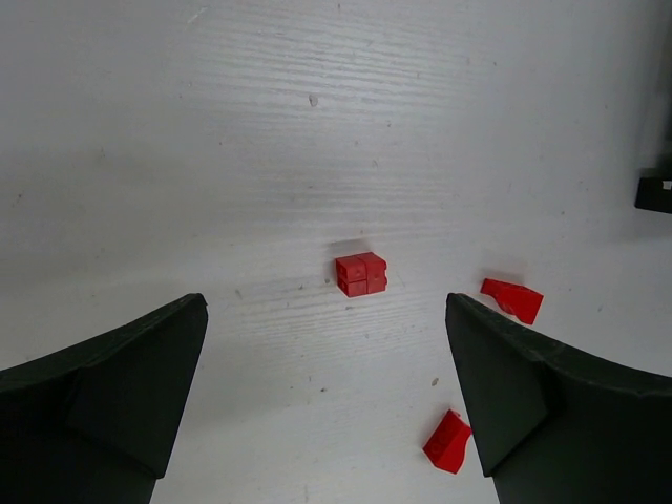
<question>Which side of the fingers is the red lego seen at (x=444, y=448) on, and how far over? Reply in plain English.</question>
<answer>In the left-right direction, the red lego seen at (x=444, y=448) is displaced from the claw by 7.0 centimeters to the right.</answer>
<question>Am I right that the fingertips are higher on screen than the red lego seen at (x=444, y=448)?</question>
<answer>Yes.</answer>
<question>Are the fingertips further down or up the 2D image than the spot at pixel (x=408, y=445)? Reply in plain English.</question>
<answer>In the 2D image, the fingertips appear further up.</answer>
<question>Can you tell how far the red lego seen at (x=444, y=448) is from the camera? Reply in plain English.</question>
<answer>The picture puts the red lego seen at (x=444, y=448) at a depth of 24.8 centimeters.</answer>
